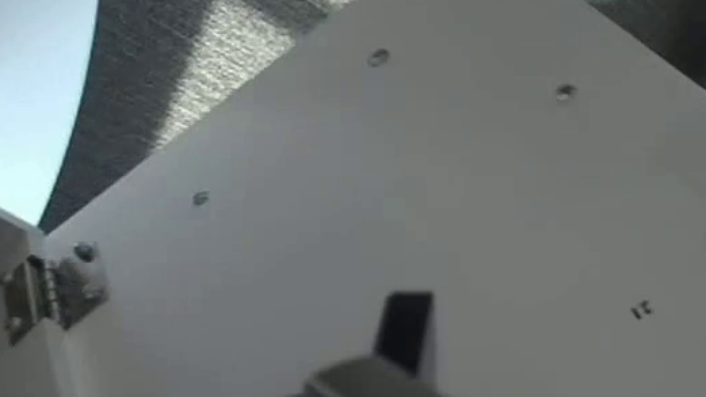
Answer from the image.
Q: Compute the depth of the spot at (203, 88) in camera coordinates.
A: 137.7 cm
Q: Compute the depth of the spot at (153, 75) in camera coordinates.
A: 134.4 cm
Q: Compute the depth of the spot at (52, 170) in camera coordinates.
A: 54.5 cm
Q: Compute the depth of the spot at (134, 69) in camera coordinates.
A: 133.4 cm
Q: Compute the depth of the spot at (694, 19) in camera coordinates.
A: 157.0 cm
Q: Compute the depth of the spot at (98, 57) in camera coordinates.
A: 131.0 cm
